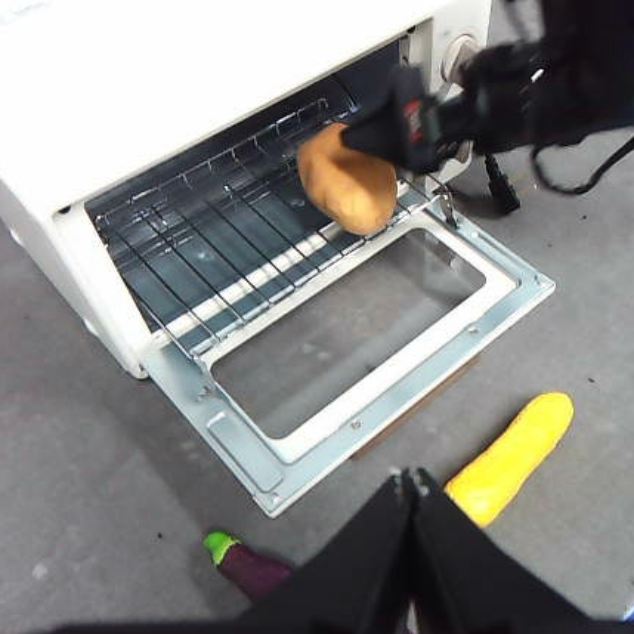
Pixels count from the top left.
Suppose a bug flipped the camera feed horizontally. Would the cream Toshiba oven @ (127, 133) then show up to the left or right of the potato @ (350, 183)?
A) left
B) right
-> B
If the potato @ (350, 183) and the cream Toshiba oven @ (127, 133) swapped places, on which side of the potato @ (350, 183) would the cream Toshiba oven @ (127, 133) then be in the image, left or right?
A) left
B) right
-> B
